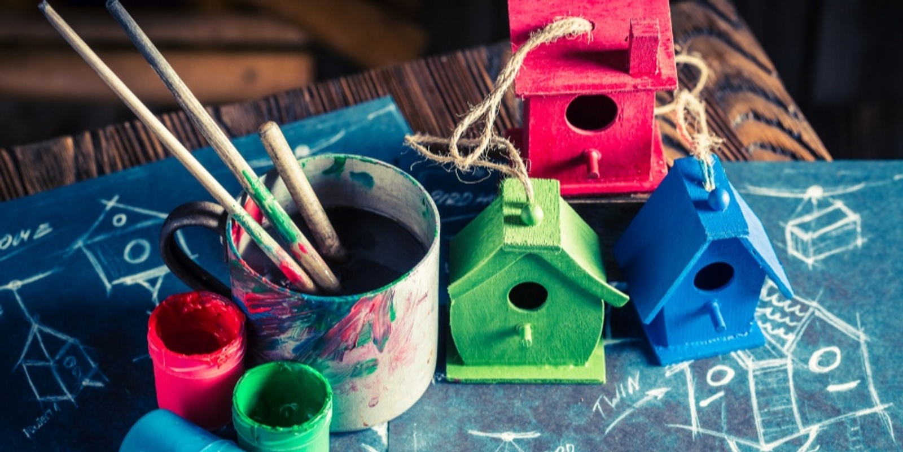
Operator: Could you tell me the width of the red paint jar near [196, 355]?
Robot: It measures about 3.6 centimeters.
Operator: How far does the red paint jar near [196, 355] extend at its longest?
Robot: I'd put the red paint jar near [196, 355] at 5.3 centimeters.
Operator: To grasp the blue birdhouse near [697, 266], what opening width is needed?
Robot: Probably around 6.3 centimeters.
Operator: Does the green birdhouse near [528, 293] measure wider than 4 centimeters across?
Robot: Yes
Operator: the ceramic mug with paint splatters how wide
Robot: Something like 9.8 centimeters.
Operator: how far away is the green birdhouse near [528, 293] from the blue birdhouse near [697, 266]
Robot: That's roughly 7.3 centimeters.
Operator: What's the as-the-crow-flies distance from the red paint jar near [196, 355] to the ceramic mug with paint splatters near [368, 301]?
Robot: Best guess: 7.1 centimeters.
